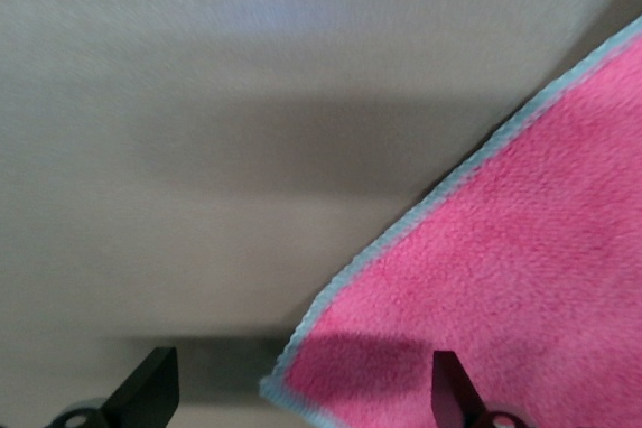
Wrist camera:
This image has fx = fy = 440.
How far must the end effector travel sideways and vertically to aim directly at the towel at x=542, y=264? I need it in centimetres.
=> 7.8 cm right and 4.2 cm up
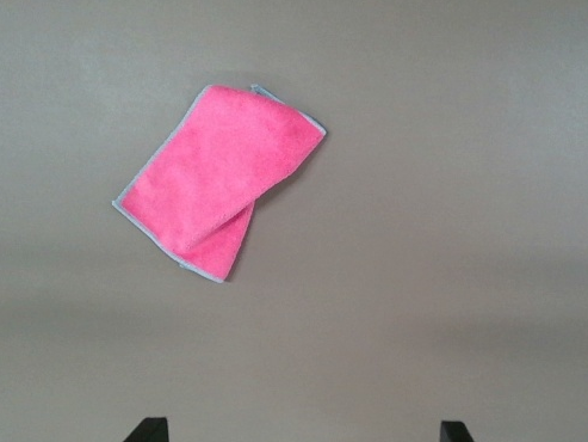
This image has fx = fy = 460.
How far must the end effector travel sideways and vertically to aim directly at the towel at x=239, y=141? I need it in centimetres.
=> 10.1 cm left and 15.5 cm up
